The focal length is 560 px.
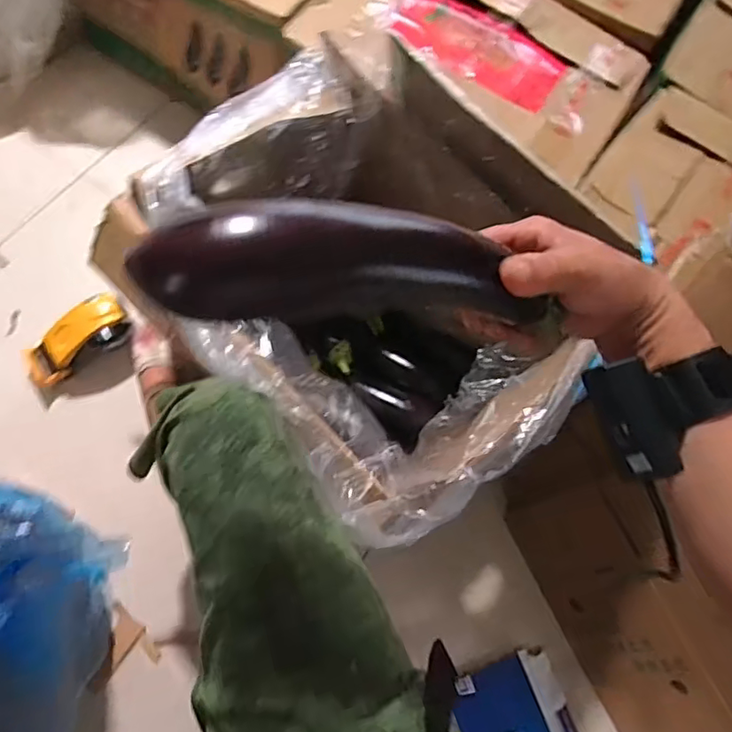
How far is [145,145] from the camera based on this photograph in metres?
1.040

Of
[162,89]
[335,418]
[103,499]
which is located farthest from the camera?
[162,89]

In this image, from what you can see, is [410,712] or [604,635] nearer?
[410,712]

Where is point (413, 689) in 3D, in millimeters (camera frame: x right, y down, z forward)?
(32, 232, 414)

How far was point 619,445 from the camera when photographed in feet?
1.130

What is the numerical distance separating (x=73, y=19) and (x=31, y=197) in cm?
36.7

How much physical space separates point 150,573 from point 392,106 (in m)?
0.710

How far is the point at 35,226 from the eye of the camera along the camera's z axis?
97.9cm

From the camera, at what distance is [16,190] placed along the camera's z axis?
3.203 feet

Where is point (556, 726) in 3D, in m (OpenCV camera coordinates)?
(0.258, 0.499, 0.819)

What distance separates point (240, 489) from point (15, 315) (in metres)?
0.753

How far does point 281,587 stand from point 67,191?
3.043 ft

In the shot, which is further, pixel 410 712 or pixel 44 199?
pixel 44 199

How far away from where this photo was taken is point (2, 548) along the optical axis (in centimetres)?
41.6

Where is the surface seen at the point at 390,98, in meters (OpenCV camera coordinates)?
(0.026, -0.315, 0.655)

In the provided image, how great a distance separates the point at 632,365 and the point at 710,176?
1.935ft

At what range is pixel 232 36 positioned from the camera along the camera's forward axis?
90.2 cm

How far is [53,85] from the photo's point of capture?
1070mm

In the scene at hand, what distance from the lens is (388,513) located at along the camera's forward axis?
0.555m

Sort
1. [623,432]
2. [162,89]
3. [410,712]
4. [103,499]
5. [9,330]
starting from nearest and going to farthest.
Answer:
[623,432]
[410,712]
[103,499]
[9,330]
[162,89]

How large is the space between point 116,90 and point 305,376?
3.054 ft

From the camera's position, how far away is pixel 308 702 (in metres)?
0.382

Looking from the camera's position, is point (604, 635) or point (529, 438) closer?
point (529, 438)
